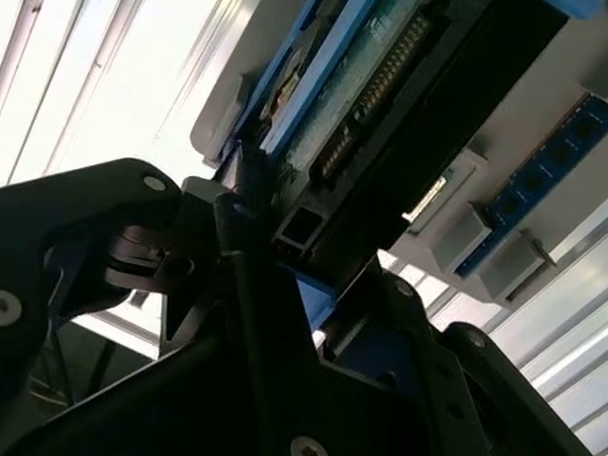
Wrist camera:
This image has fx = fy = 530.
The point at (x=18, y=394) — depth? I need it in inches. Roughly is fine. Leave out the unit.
3
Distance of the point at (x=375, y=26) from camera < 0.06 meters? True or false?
False.
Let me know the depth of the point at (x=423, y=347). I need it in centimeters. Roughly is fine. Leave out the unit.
10
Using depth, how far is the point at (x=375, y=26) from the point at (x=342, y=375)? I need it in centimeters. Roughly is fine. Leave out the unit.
7
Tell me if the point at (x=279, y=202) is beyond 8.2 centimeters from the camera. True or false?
True.
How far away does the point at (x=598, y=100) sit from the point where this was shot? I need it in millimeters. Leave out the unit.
255
